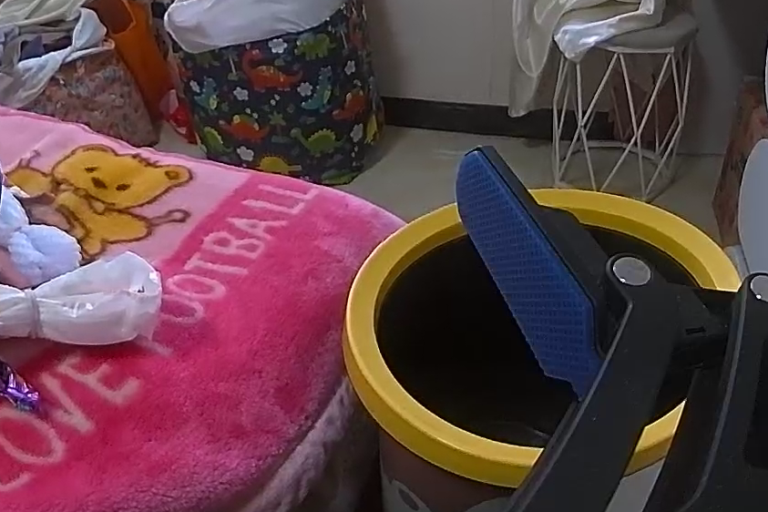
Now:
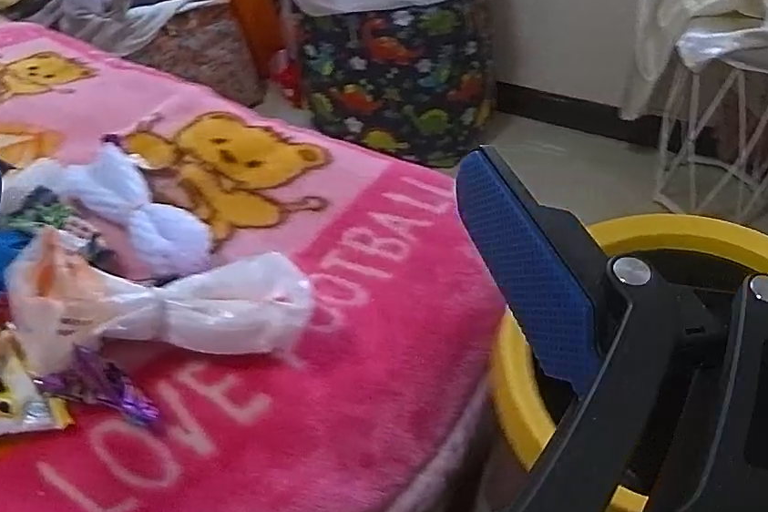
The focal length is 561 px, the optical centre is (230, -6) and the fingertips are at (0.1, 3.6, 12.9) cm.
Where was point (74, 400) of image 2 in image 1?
out of view
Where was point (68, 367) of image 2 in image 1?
out of view
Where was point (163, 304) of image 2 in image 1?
[35, 303]
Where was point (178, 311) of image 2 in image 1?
[48, 307]
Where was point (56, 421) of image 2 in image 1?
out of view
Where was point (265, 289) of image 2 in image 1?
[123, 284]
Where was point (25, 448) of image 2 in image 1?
out of view
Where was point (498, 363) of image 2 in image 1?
[343, 334]
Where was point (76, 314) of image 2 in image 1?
out of view
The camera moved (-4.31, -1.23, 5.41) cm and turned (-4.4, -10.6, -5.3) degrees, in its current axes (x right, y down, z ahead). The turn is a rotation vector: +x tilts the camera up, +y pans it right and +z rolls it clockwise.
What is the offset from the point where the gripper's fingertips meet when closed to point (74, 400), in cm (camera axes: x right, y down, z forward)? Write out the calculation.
Same point in image 1: out of view, so can't triangulate
Estimated depth ≈ 23.1 cm
Right of the camera ≈ -8.3 cm
Down from the camera ≈ 21.6 cm
Offset = (right, down, depth) − fingertips = (-8.3, 21.6, 23.1) − (0.1, 3.6, 12.9) = (-8.4, 18.0, 10.2) cm
Between the fingers? no
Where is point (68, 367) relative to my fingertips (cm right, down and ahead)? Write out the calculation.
Same point in image 1: out of view, so can't triangulate
Estimated depth ≈ 23.1 cm
Right of the camera ≈ -8.3 cm
Down from the camera ≈ 19.1 cm
Offset = (right, down, depth) − fingertips = (-8.3, 19.1, 23.1) − (0.1, 3.6, 12.9) = (-8.4, 15.5, 10.2) cm
Between the fingers? no
